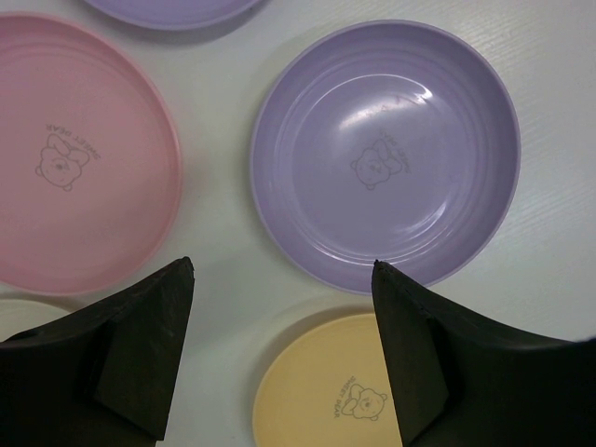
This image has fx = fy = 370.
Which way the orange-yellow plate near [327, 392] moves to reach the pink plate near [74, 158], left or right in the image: left.
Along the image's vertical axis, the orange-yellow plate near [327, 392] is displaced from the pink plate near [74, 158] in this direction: down.
